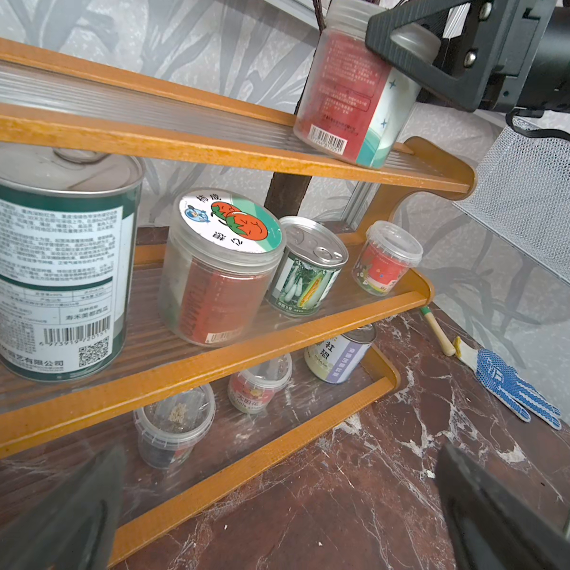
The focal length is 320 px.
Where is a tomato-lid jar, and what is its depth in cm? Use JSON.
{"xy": [356, 89], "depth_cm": 22.2}
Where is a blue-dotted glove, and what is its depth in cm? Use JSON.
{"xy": [515, 381], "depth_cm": 65.4}
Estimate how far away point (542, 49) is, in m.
0.205
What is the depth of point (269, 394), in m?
0.352
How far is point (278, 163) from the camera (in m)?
0.193
